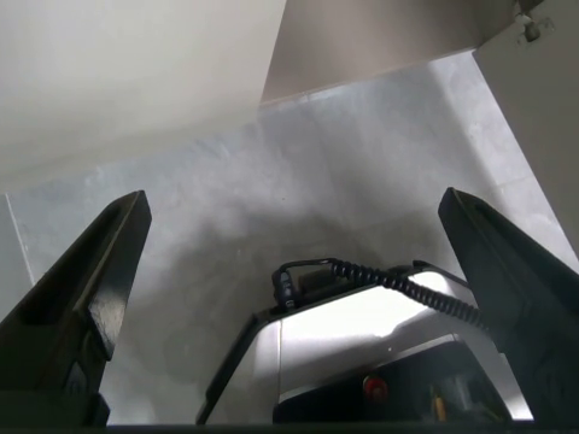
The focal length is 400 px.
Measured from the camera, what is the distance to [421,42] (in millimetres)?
585

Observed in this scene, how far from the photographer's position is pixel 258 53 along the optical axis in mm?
353

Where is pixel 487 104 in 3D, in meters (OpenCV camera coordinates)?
(0.377, -0.215, 0.763)

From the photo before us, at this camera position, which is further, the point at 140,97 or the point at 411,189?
the point at 411,189

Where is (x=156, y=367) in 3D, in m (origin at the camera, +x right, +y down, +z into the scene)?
(-0.235, 0.265, 0.670)

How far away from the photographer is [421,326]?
504 mm

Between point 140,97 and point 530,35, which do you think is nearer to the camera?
point 140,97

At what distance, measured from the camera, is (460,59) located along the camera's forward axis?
29.66 inches

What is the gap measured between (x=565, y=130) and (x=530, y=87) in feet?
0.27

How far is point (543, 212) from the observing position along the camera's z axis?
0.79m

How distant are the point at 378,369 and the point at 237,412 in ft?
0.63

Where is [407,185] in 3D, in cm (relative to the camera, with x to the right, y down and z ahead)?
(21.7, -5.9, 74.0)

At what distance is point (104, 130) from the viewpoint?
0.42 meters

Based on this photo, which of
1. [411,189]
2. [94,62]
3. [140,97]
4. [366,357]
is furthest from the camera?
[411,189]

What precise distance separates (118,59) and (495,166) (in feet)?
2.32

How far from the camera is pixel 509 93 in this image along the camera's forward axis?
0.63 meters

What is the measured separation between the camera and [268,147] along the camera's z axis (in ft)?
2.26

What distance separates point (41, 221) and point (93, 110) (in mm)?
363

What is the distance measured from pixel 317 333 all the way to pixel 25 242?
495 mm

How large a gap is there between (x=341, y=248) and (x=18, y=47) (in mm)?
580

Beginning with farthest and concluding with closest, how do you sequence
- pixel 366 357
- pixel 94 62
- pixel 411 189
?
1. pixel 411 189
2. pixel 366 357
3. pixel 94 62

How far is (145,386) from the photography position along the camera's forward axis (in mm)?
668
